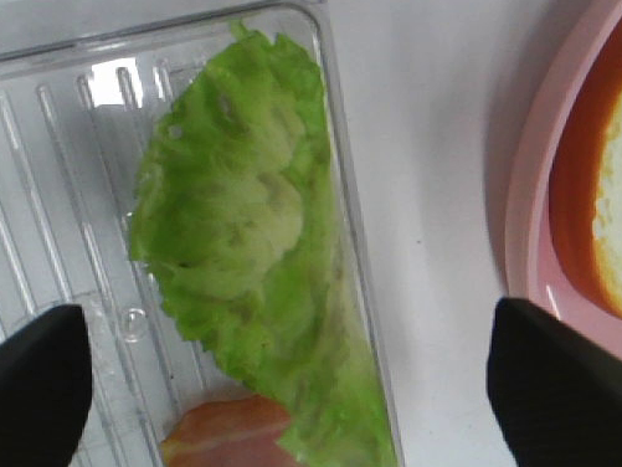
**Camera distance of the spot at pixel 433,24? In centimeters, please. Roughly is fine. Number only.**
18

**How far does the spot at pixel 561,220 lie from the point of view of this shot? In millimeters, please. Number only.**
190

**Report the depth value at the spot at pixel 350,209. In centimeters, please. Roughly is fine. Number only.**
19

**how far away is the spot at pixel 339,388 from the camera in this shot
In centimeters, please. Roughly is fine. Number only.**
13

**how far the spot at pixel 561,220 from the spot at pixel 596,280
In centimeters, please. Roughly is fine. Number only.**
2

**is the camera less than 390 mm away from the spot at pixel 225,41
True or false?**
true

